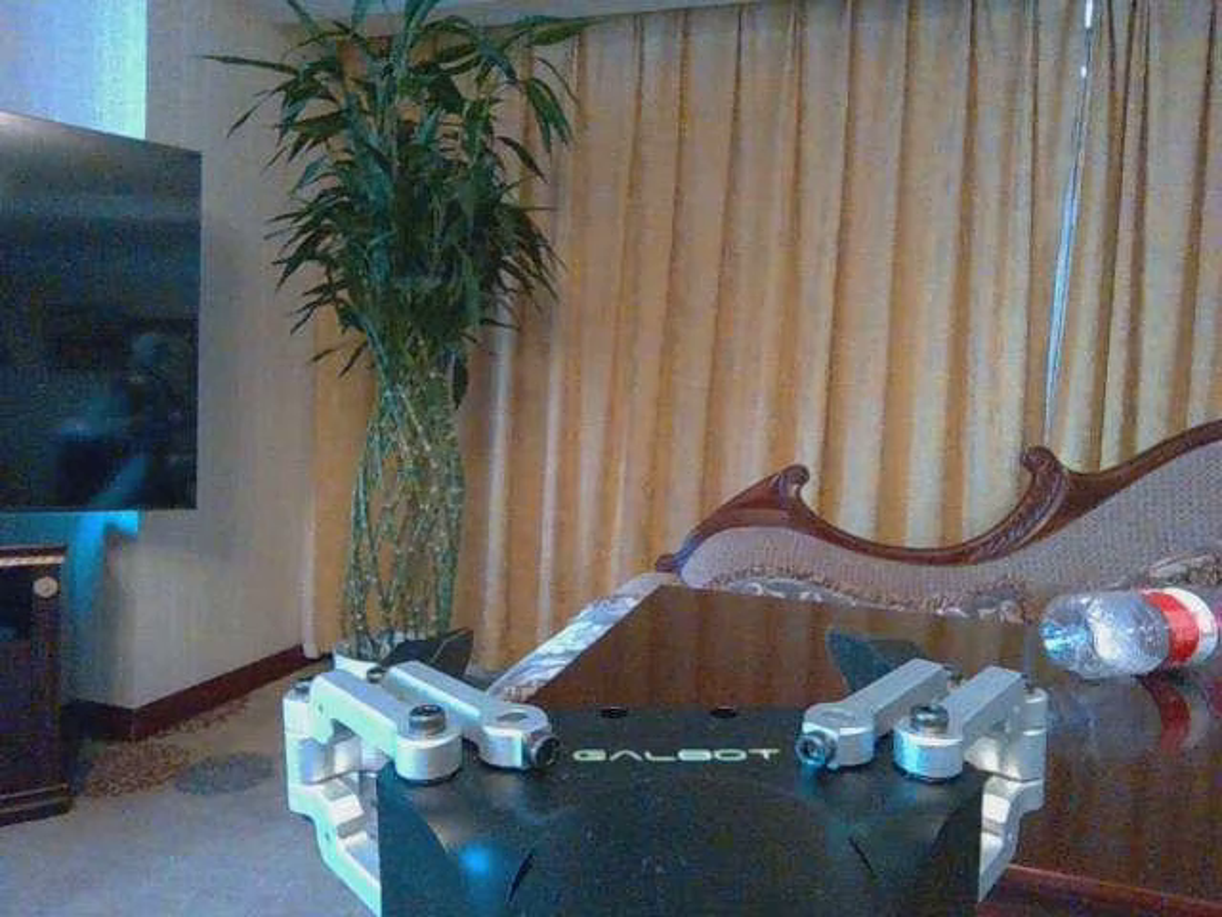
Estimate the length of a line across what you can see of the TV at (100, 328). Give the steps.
True size ≈ 92.3 cm
Edges: (100, 134), (100, 509)
Size in pixels = 509 - 134 = 375 px
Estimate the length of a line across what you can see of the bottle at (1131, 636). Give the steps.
True size ≈ 6.5 cm
Edges: (1127, 588), (1136, 677)
Size in pixels = √((1136 - 1127)² + (677 - 588)²) = 89 px
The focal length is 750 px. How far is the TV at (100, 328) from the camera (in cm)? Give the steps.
Depth = focal length · true size / size in pixels = 750 · 92.3 / 375 = 184.6 cm
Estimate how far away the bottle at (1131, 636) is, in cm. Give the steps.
Depth = focal length · true size / size in pixels = 750 · 6.5 / 89 = 54.8 cm
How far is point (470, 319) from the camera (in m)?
1.88
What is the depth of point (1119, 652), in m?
0.53
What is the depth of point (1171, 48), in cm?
213.3
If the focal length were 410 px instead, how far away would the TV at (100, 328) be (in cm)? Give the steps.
Depth = focal length · true size / size in pixels = 410 · 92.3 / 375 = 100.9 cm
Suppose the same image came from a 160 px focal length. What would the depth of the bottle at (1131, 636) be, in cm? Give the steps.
Depth = focal length · true size / size in pixels = 160 · 6.5 / 89 = 11.7 cm
